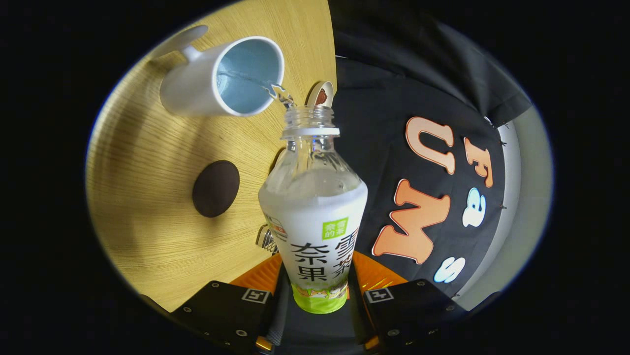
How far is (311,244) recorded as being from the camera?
7.5 centimetres

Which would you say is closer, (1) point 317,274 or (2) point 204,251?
(1) point 317,274

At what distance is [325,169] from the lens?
7.6cm

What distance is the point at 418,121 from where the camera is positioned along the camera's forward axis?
1.897 feet

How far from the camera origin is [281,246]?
86mm

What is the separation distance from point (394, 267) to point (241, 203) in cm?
57.5

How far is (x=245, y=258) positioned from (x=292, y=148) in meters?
0.406

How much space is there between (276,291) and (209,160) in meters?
0.196

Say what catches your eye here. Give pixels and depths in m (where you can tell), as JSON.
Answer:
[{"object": "dark brown round coaster", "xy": [215, 189], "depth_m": 0.204}, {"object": "white cup", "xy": [221, 79]}, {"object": "wooden table", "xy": [147, 207]}, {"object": "clear plastic bottle", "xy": [313, 217]}, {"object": "black cloth wall", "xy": [393, 98], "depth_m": 0.608}]

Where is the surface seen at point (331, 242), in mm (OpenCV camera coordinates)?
(6, 34, 76)

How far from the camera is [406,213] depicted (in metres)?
0.510

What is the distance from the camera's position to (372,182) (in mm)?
550

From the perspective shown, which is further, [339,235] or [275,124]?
[275,124]

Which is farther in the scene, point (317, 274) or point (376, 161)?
point (376, 161)

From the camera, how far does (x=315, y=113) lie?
0.074 metres

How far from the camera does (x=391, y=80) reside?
2.017ft

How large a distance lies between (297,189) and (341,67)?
942 mm

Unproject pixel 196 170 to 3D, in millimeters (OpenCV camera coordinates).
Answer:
(-158, -19, 163)
